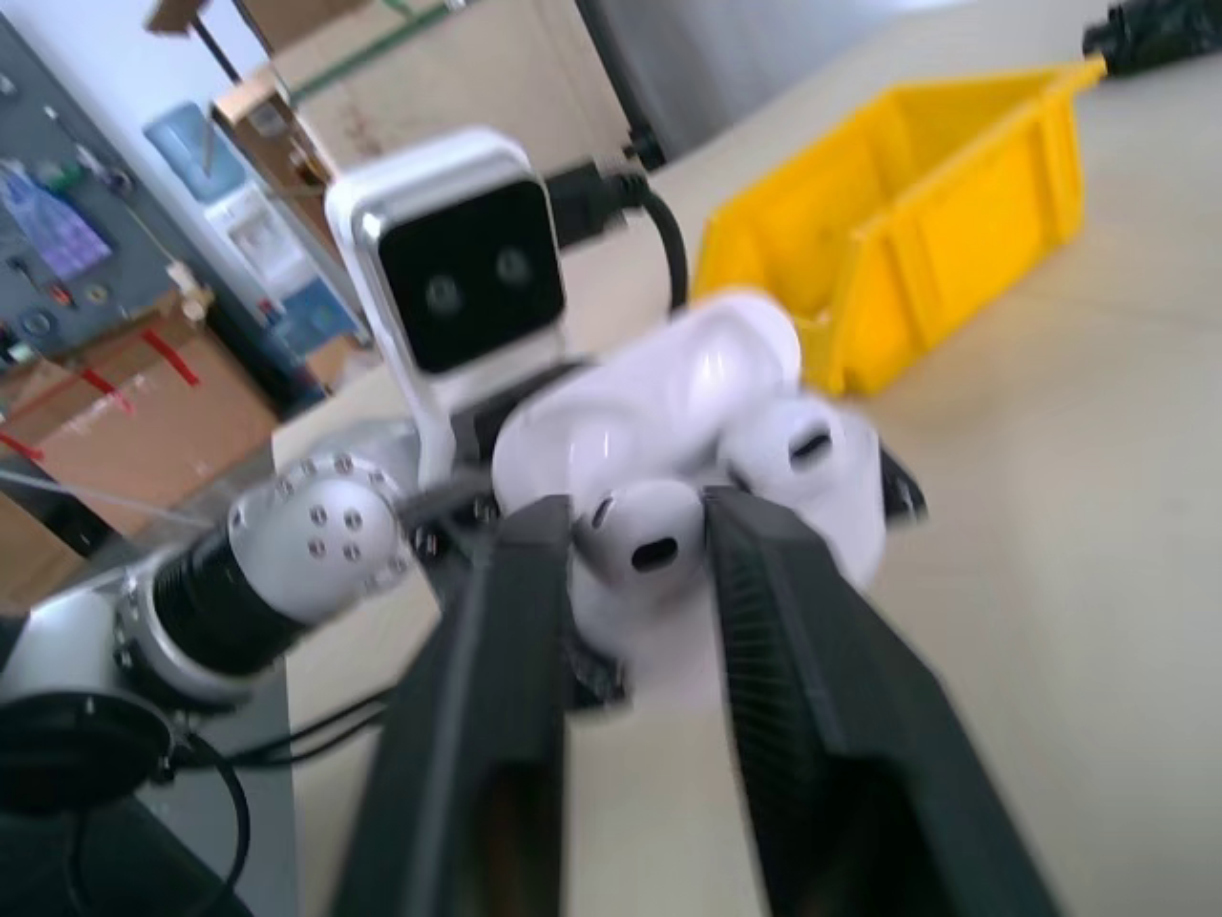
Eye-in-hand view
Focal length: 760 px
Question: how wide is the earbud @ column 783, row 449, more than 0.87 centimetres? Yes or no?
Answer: yes

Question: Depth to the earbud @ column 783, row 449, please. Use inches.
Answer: 4.4

